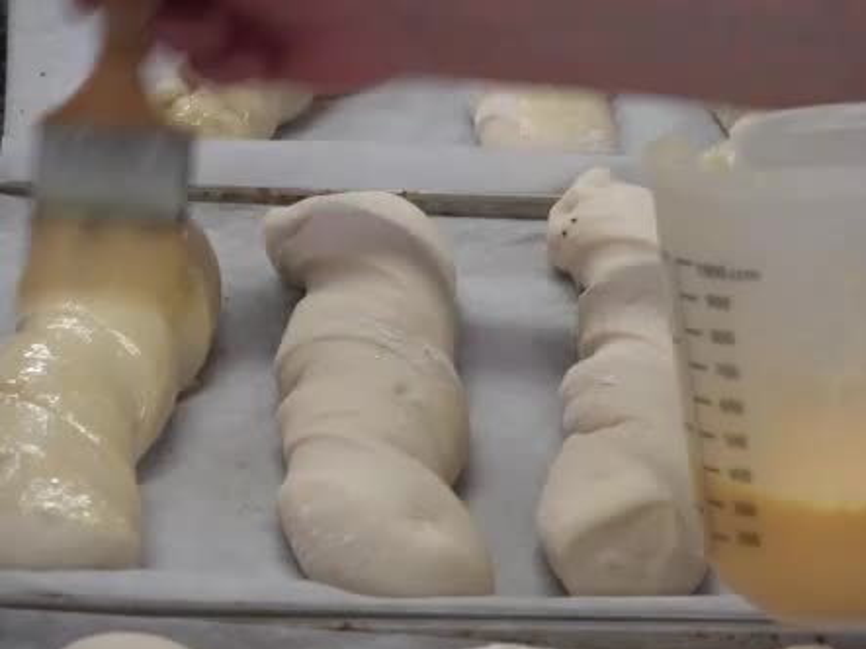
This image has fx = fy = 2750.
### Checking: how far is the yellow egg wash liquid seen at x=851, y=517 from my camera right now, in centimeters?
88.7 cm

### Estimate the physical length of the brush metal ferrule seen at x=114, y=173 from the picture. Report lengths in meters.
0.054 m

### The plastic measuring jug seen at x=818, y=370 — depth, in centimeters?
88.9 cm

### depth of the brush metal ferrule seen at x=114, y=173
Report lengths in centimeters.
97.3 cm

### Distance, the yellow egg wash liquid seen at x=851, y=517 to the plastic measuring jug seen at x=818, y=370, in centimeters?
4.8 cm

